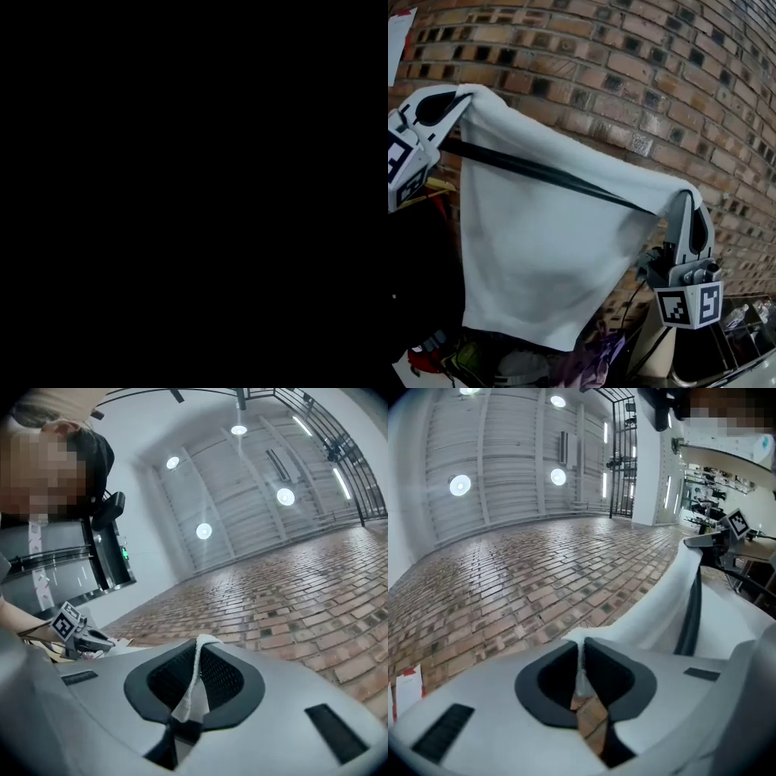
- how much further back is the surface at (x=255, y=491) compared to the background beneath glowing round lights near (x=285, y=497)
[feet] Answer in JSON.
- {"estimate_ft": 3.4}
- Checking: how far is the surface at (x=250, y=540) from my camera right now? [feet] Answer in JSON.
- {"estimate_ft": 12.3}
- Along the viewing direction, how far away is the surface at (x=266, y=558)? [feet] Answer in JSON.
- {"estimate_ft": 6.4}
